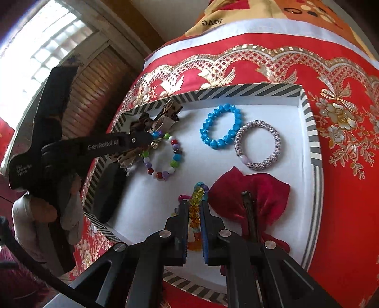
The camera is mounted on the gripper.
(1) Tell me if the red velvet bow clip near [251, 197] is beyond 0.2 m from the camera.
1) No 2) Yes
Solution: 1) No
